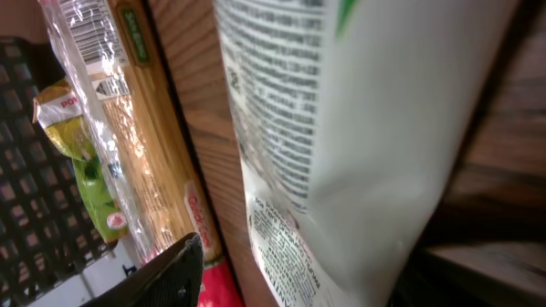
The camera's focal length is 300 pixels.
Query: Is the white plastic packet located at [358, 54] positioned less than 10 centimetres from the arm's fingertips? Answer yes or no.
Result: yes
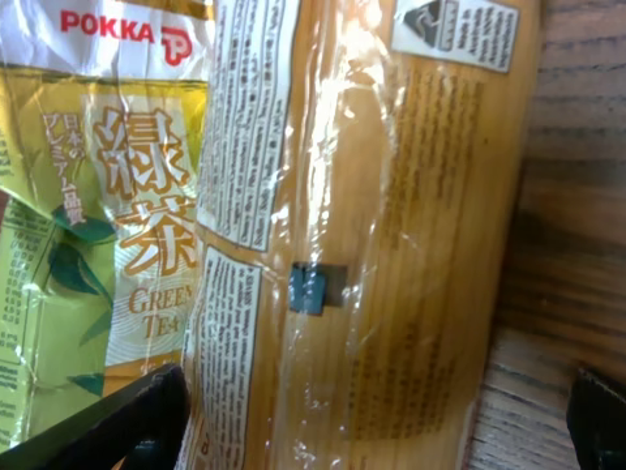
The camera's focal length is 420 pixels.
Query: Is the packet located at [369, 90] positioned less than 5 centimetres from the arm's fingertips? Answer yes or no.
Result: no
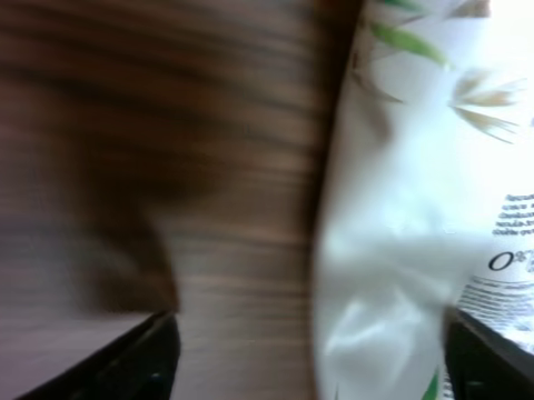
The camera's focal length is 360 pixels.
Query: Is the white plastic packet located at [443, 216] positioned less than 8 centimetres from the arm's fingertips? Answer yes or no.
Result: yes
